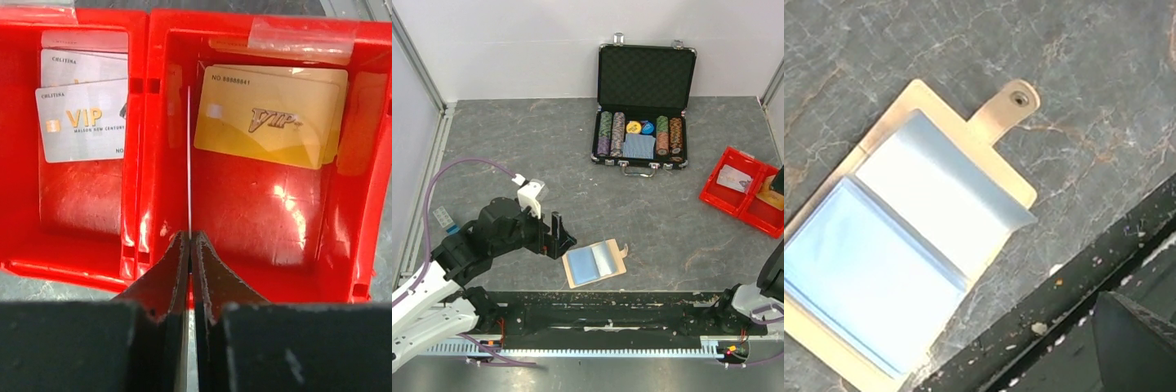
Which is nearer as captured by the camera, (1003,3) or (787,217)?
(787,217)

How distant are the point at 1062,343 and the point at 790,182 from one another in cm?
19.4

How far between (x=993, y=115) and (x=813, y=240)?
132 millimetres

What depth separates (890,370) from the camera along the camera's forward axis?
1.023ft

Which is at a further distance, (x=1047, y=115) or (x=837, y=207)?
(x=1047, y=115)

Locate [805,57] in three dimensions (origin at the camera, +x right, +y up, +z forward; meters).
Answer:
(-0.096, 0.075, 0.323)

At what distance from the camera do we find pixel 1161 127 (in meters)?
0.440

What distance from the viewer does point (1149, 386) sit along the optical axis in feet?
0.373

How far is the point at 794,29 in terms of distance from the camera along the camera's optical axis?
32.2 cm

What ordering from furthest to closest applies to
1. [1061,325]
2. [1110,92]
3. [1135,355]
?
1. [1110,92]
2. [1061,325]
3. [1135,355]

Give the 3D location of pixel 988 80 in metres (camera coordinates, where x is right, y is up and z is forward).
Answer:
(0.004, 0.071, 0.376)

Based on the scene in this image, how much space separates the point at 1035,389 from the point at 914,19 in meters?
0.234

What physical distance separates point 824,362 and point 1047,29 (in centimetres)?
25.4

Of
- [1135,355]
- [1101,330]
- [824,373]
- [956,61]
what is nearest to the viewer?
[1135,355]

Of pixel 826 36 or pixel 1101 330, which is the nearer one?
pixel 1101 330

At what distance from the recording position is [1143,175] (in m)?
0.426

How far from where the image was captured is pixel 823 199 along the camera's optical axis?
0.315m

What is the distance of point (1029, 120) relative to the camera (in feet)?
1.268

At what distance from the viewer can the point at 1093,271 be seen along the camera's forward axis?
0.414 meters

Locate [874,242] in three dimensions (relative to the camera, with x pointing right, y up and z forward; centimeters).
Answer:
(-5.7, -2.5, 31.2)

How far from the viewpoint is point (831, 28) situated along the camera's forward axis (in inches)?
13.07

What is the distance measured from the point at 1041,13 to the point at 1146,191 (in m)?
0.141

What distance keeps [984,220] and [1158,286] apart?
0.149 metres
